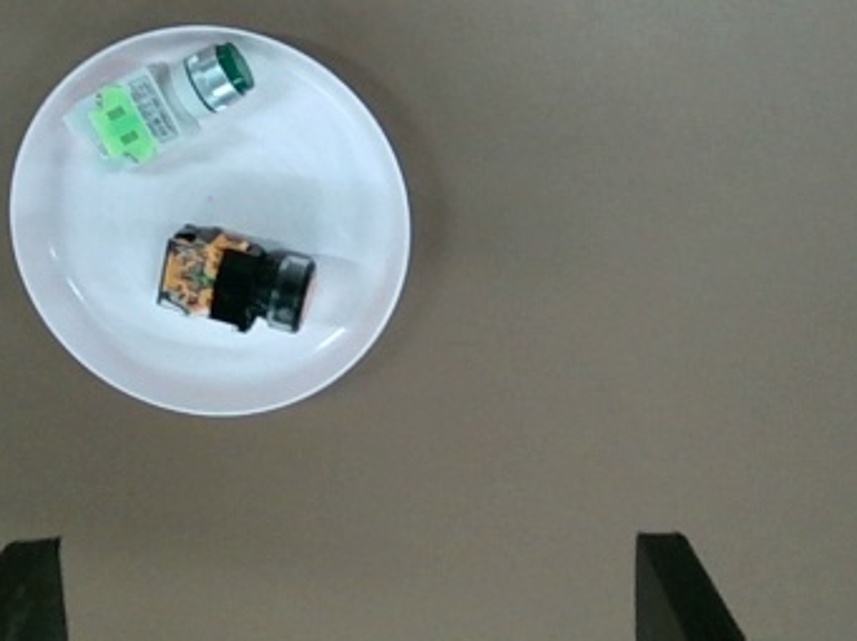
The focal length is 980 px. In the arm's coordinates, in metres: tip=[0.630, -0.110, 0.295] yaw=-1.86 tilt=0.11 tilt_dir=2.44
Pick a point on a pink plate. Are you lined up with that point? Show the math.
Pink plate: pixel (106, 272)
Going straight down, the gripper lands at: (411, 189)
Gap right in the picture: about -0.147 m
Gap up in the picture: about -0.040 m
Picture right, in the arm's axes = (cos(yaw), sin(yaw)) = (cos(-1.86), sin(-1.86)) = (-0.285, -0.958)
Picture up, in the arm's axes = (-sin(yaw), cos(yaw)) = (0.958, -0.285)
Move = gap right * picture right + gap up * picture up = -0.147 * (-0.285, -0.958) + (-0.040) * (0.958, -0.285) = (0.004, 0.152) m
Goal = tip + move = (0.630, -0.110) + (0.004, 0.152) = (0.634, 0.042) m
Length of the move = sqrt(0.004^2 + 0.152^2) = 0.152 m
Lined up (within 0.02 m)? 0.152 >= 0.02, so no
